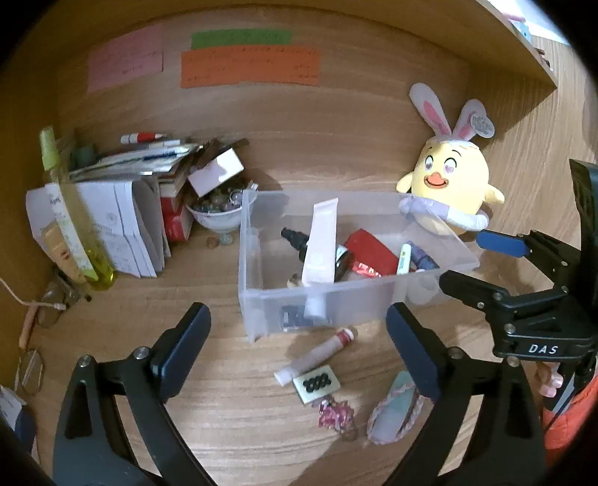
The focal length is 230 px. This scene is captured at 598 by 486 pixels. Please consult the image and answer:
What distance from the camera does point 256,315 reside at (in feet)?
0.58

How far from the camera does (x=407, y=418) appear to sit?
132 millimetres

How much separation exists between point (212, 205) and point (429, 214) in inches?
11.99

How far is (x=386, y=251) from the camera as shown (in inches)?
11.53

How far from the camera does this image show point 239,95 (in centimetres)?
28.4

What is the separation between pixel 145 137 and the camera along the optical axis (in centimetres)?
26.8

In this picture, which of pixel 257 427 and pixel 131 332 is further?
pixel 131 332

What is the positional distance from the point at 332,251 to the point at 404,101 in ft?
1.03

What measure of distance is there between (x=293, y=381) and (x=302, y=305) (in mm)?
67

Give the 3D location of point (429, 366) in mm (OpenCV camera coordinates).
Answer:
(47, 45, 63)

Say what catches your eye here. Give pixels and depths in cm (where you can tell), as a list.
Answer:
- clear plastic bin (249,261)
- small red-capped tube (317,355): 18.8 cm
- pink charm (336,412): 15.1 cm
- pale blue pouch (395,412): 13.8 cm
- dark bottle (295,239): 28.5 cm
- green bottle (75,224)

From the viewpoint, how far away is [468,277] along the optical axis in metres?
0.12

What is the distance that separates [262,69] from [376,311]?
35.2 cm

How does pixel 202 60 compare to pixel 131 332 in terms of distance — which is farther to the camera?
pixel 202 60

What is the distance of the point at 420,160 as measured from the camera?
36.1 cm

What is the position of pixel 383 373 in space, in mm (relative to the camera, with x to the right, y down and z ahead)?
(82, 127, 184)

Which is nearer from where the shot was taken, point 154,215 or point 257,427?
point 257,427

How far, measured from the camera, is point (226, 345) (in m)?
0.20
